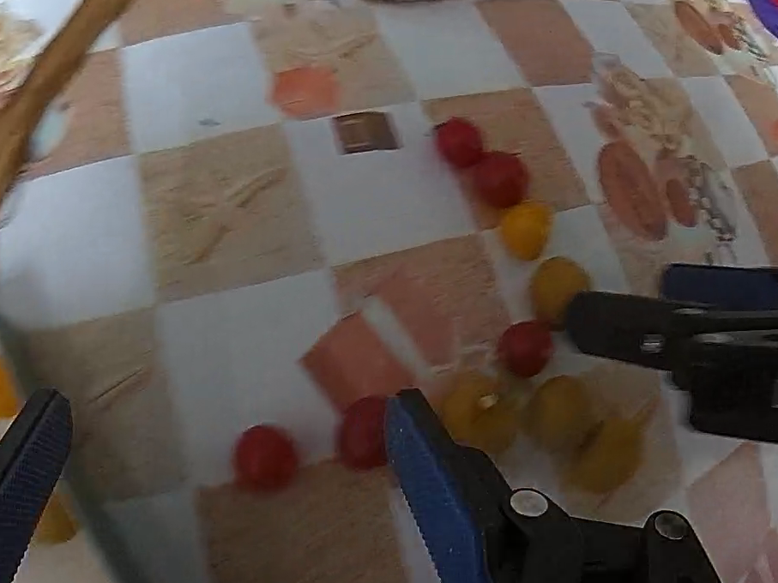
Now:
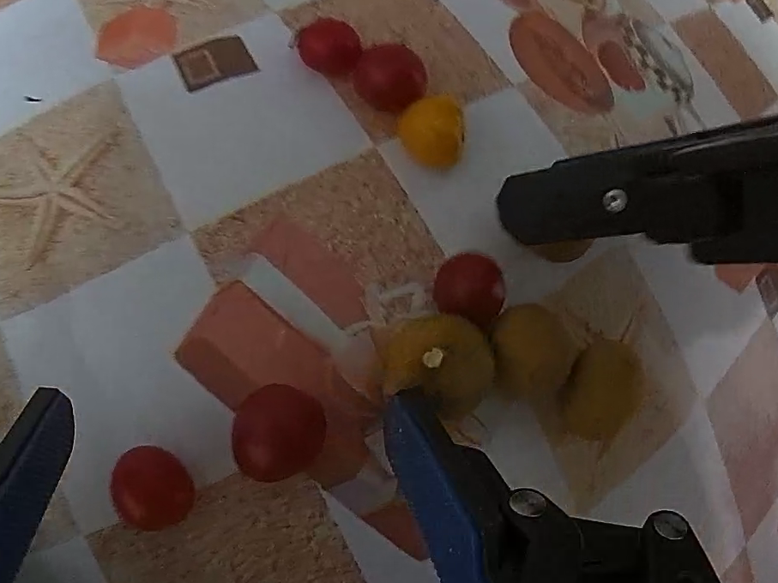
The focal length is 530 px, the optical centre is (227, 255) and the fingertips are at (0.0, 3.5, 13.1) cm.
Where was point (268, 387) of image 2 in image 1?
[368, 399]
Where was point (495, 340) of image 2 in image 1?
[537, 399]
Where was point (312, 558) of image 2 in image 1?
[369, 539]
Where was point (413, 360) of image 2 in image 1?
[473, 399]
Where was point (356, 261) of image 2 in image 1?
[449, 317]
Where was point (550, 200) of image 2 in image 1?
[603, 301]
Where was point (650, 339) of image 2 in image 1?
[655, 426]
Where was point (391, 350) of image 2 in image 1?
[459, 388]
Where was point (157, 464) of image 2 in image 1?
[272, 441]
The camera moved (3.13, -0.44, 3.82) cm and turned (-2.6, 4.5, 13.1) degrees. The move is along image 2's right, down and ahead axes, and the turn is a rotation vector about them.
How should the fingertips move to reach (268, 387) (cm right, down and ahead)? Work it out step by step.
Same point in image 1: (368, 399)
Lens distortion: too large to triangulate
Estimated depth ≈ 12.3 cm
Right of the camera = (x − centre x) × depth ÷ focal length = (268 − 227) × 12.3 ÷ 530 = 1.0 cm
Down from the camera = (y − centre y) × depth ÷ focal length = (387 − 255) × 12.3 ÷ 530 = 3.1 cm
Offset = (right, down, depth) − fingertips = (1.0, 3.1, 12.3) − (0.0, 3.5, 13.1) = (1.0, -0.4, -0.8) cm
Between the fingers? yes
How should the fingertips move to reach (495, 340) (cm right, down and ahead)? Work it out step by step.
Same point in image 1: (537, 399)
Lens distortion: too large to triangulate
Estimated depth ≈ 12.3 cm
Right of the camera ≈ 6.9 cm
Down from the camera ≈ 2.2 cm
Offset = (right, down, depth) − fingertips = (6.9, 2.2, 12.3) − (0.0, 3.5, 13.1) = (6.9, -1.3, -0.8) cm
Between the fingers? no
